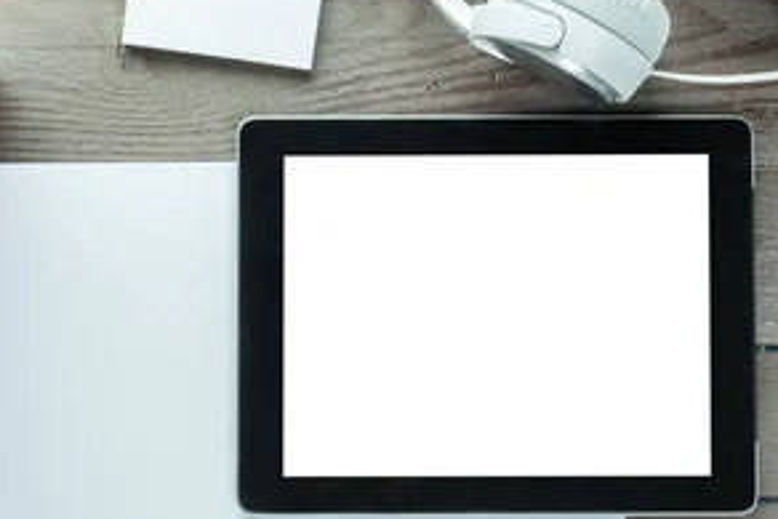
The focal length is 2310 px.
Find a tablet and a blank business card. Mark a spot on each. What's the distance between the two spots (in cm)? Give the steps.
Tablet: pixel (499, 315), depth ≈ 108.5 cm
Blank business card: pixel (222, 3), depth ≈ 109.7 cm
Difference in the image plane ≈ 19.7 cm
Depth difference = 109.7 - 108.5 = 1.2 cm
Straight-line distance = sqrt(difference in the image plane^2 + depth difference^2) = sqrt(19.7^2 + 1.2^2) = 19.7 cm
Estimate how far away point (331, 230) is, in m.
1.083
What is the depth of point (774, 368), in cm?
110.8
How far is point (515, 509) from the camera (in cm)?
108.1
